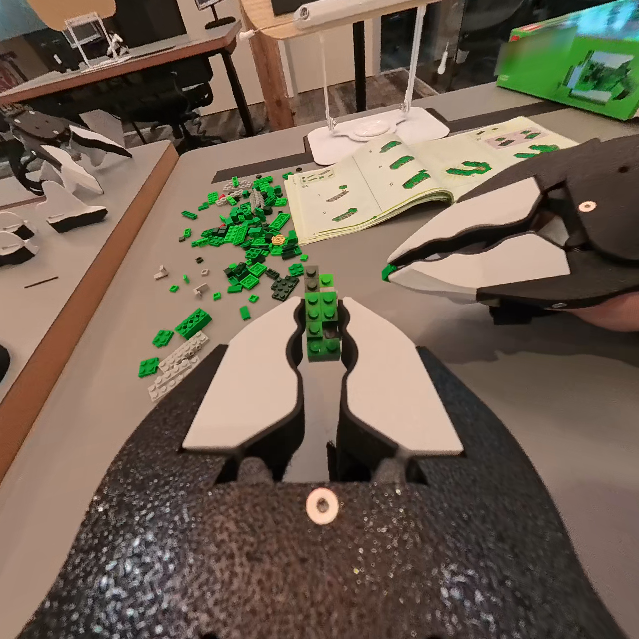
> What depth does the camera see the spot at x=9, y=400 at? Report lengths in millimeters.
222 millimeters
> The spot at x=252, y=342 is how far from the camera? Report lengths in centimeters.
9.6 centimeters
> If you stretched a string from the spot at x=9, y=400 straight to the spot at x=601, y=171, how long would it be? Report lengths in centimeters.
43.3 centimeters
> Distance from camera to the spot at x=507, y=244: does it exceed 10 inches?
no
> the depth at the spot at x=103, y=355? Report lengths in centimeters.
27.1 centimeters
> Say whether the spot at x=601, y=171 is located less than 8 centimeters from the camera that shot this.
no
